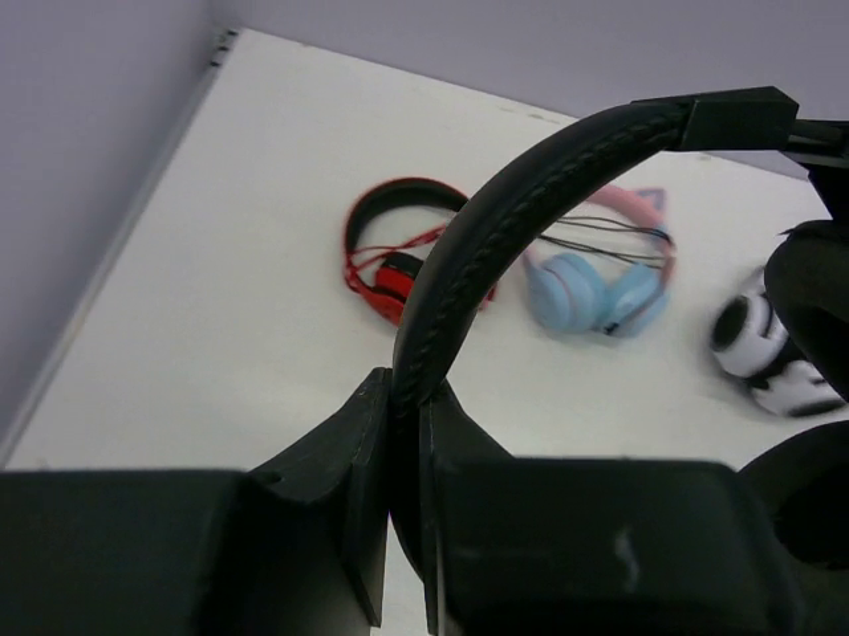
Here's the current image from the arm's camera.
Between the all-black headphones at pixel column 620, row 138 and the ear cup at pixel column 567, row 290, the greater distance from the camera belongs to the ear cup.
The width across the ear cup at pixel column 567, row 290 works out to 8.1 centimeters.
The actual distance between the all-black headphones at pixel column 620, row 138 and the ear cup at pixel column 567, row 290 is close to 43.0 centimeters.
